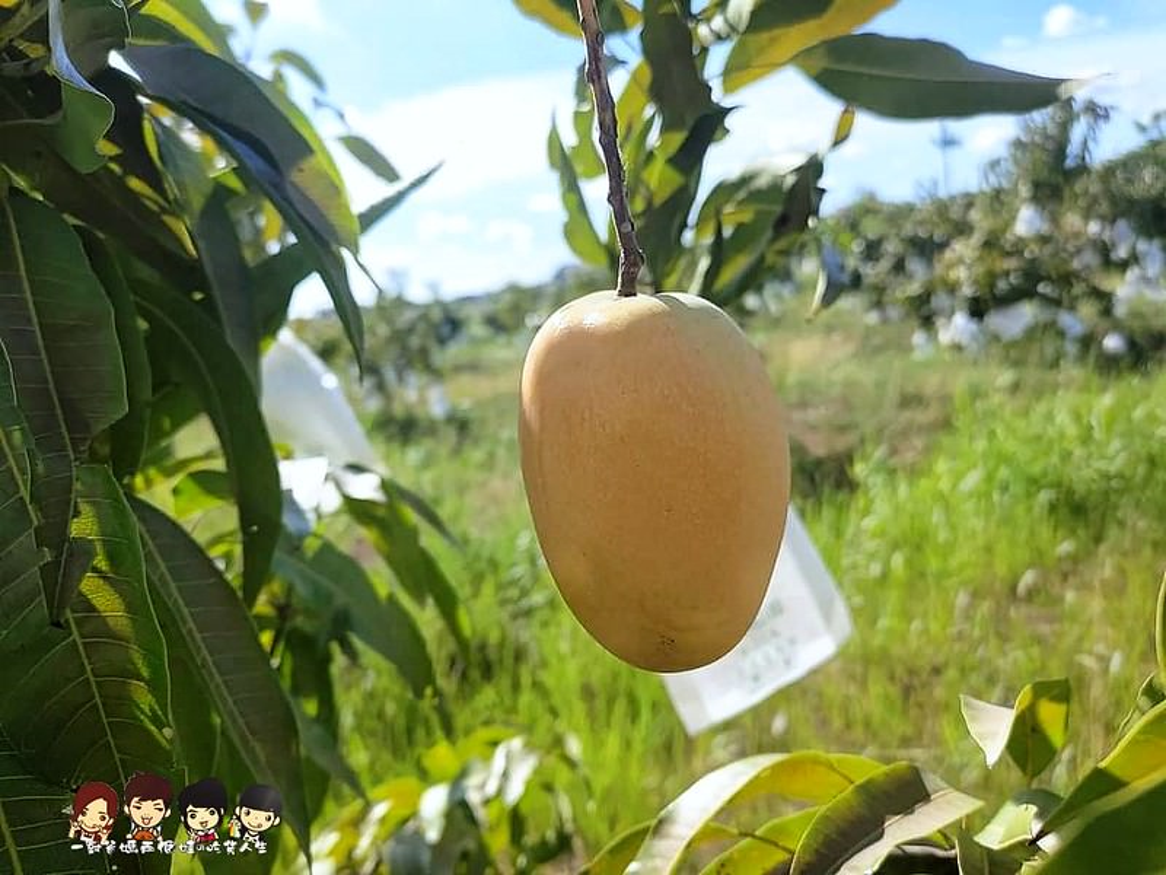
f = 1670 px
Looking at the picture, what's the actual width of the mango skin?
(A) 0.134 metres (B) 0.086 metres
B

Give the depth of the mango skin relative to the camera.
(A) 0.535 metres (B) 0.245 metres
A

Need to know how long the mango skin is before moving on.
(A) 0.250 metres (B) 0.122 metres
B

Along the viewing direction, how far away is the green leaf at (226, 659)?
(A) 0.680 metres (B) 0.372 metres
A

